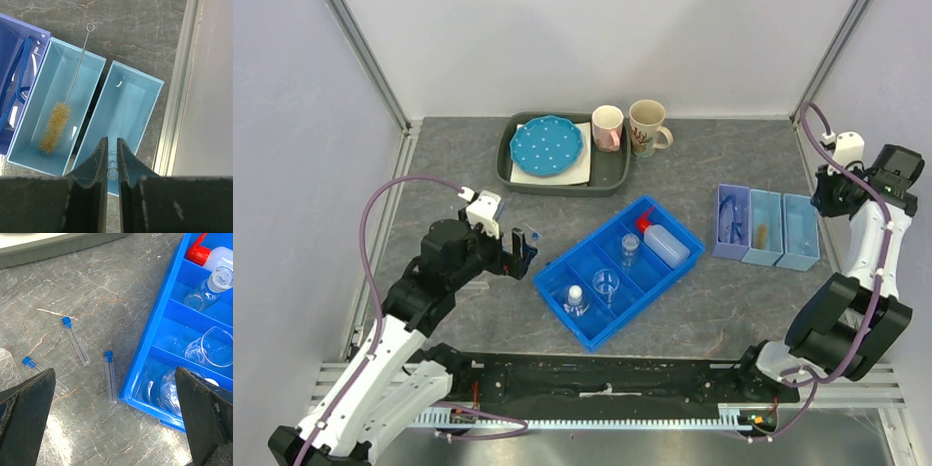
distance camera point column 22, row 276
In centimetres, please.
36.5 cm

Distance from camera to point column 164, row 325 minus distance to point column 58, row 458: what is it in centimetres?
6.7 cm

How distant is point column 79, row 374 from point column 58, row 458 in centimetres?
12.6 cm

How far off is point column 79, row 374 from whoever took this picture in centimetres?
33.9 cm

What is the depth value of point column 175, row 335 in centimetres?
37.3 cm

Compute the depth of point column 40, row 328 in camera coordinates. In centimetres, please.
34.8 cm

Would point column 113, row 288 be more than 90 cm from the camera in this shot?
no

